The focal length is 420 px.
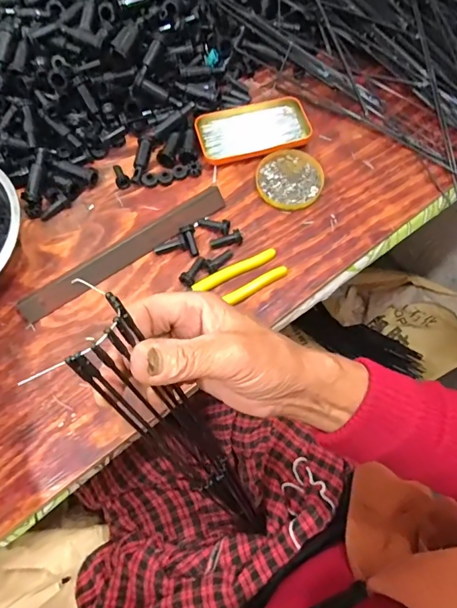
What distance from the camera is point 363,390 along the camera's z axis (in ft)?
0.952

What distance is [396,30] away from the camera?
1.890 ft

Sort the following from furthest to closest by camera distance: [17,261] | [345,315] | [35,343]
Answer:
[345,315] → [17,261] → [35,343]

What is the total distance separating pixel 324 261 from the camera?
1.615 feet

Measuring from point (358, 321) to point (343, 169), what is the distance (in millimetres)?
728

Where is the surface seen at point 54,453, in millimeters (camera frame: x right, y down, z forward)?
(-172, 148, 417)

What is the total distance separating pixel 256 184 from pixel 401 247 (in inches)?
35.00

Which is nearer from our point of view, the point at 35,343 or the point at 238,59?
the point at 35,343

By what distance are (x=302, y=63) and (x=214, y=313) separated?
1.599 feet

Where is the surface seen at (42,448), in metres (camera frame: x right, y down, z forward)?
(-0.185, 0.144, 0.420)

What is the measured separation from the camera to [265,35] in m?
0.605

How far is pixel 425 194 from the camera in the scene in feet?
1.736

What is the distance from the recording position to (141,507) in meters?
0.556

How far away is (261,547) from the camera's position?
18.84 inches

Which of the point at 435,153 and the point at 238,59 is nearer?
the point at 435,153

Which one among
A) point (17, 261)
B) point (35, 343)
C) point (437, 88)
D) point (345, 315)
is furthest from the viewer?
point (345, 315)

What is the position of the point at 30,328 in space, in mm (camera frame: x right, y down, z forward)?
(-218, 27, 466)

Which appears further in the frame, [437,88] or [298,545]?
[437,88]

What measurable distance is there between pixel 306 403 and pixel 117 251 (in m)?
0.300

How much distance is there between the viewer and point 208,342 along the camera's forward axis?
0.236m

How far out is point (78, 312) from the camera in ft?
1.533

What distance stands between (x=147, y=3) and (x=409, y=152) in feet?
1.372

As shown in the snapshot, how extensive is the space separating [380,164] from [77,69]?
41.6 centimetres
